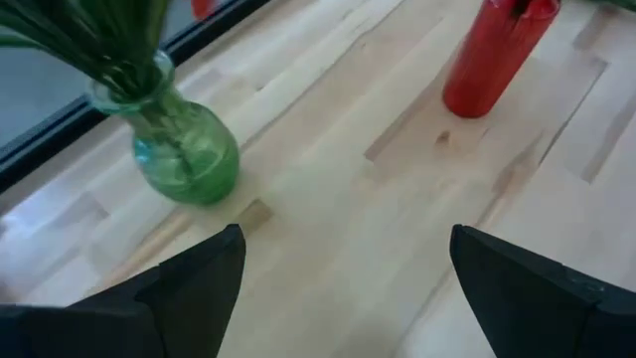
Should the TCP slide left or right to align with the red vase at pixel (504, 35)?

Right.

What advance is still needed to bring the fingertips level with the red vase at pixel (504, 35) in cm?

16.9 cm.

